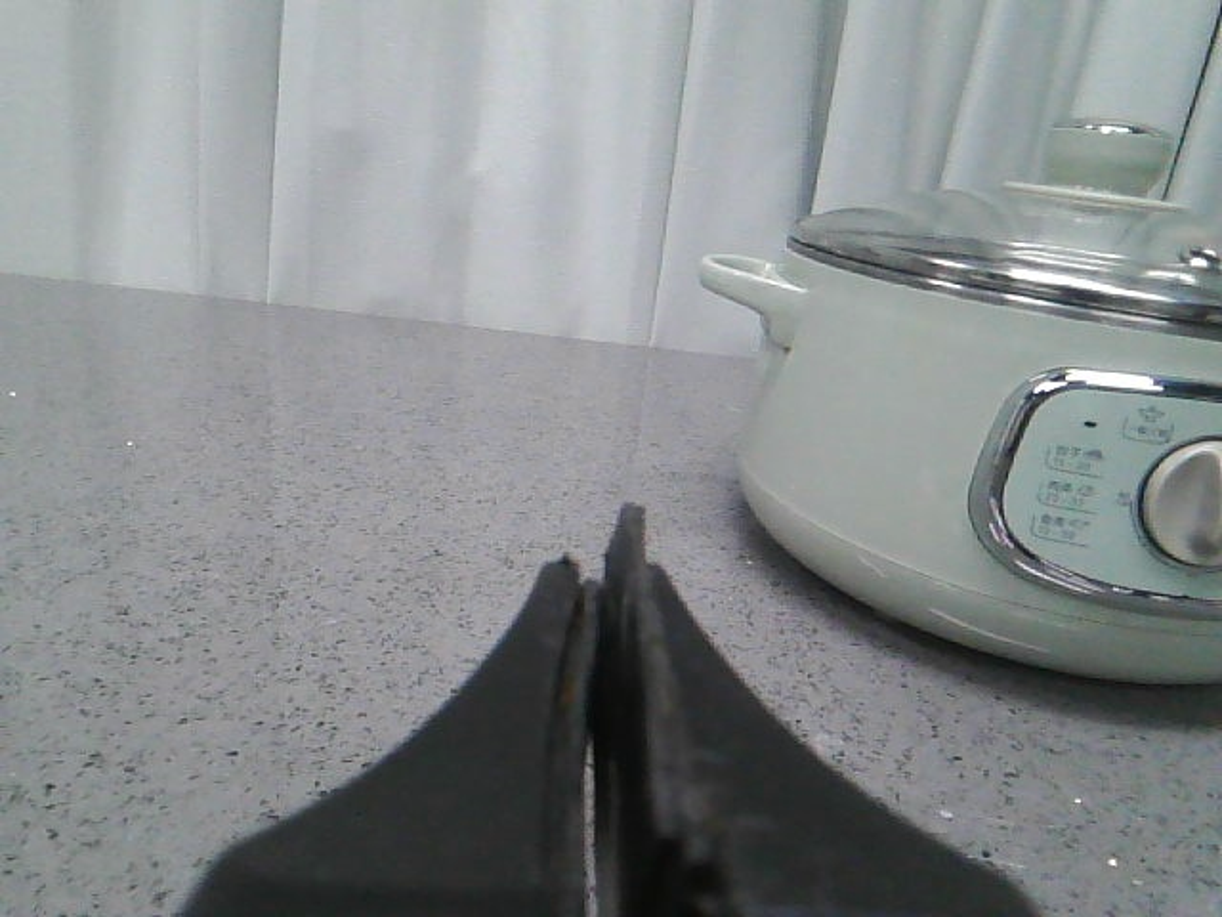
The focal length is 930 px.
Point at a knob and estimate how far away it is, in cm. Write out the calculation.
Location: (1180, 495)
Endpoints: (1180, 447), (1180, 562)
Size in the image = 562 - 447 = 115 px
True size ≈ 3.5 cm
Distance = focal length × true size / size in the image = 930 × 3.5 / 115 = 28.3 cm
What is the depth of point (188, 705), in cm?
27.0
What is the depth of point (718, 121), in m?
0.730
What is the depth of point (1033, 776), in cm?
28.4
